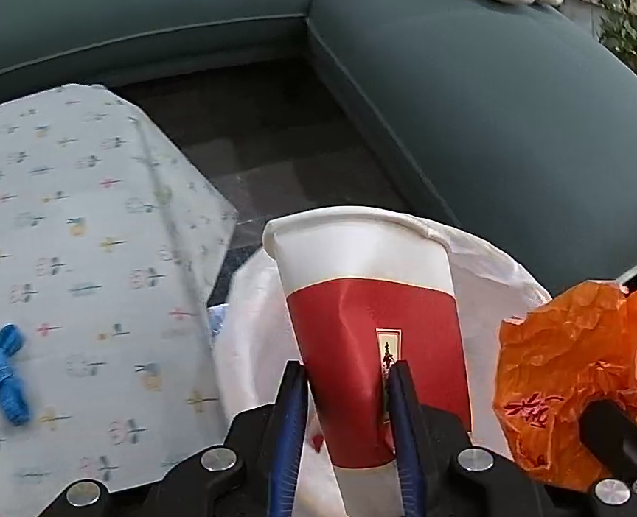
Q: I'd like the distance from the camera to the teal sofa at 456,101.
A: 59.6 cm.
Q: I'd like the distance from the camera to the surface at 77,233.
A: 31.1 cm.
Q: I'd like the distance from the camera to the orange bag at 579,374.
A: 13.3 cm.
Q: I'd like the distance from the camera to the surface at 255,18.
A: 80.9 cm.
